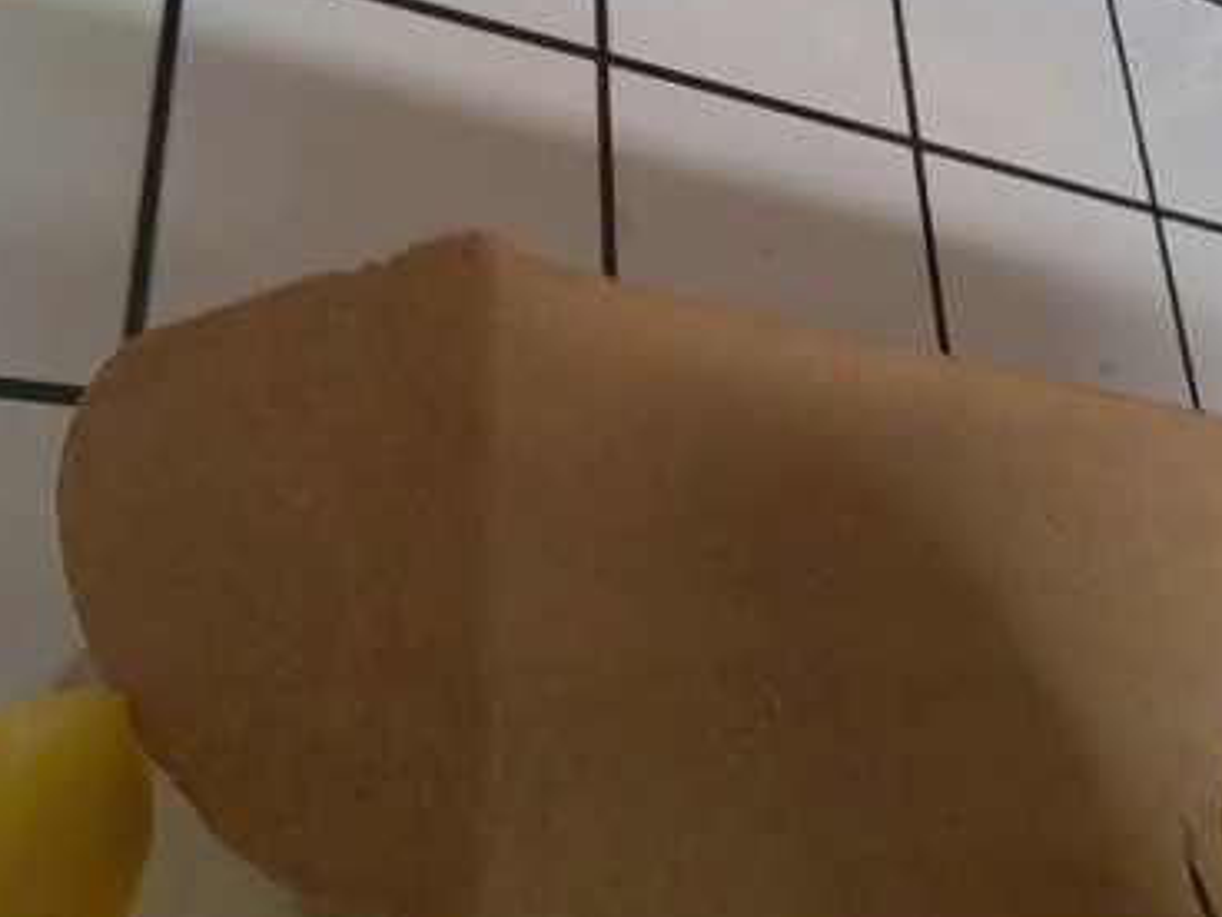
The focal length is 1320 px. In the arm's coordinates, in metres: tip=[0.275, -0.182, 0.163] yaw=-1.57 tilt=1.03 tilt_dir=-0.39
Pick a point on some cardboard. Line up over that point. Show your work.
Cardboard: at (589, 626)
Spot straight below the gripper: (687, 761)
Offset right in the picture ≈ -0.011 m
Offset up in the picture ≈ 0.007 m
Picture right, in the arm's axes = (cos(yaw), sin(yaw)) = (cos(-1.57), sin(-1.57)) = (0.001, -1.000)
Picture up, in the arm's axes = (-sin(yaw), cos(yaw)) = (1.000, 0.001)
Move = offset right × picture right + offset up × picture up = -0.011 × (0.001, -1.000) + 0.007 × (1.000, 0.001) = (0.007, 0.011) m
Goal = tip + move = (0.275, -0.182) + (0.007, 0.011) = (0.282, -0.171) m
Distance to move = √(0.007² + 0.011²) = 0.013 m
Lined up before moving (within 0.02 m)? 0.013 < 0.02, so yes
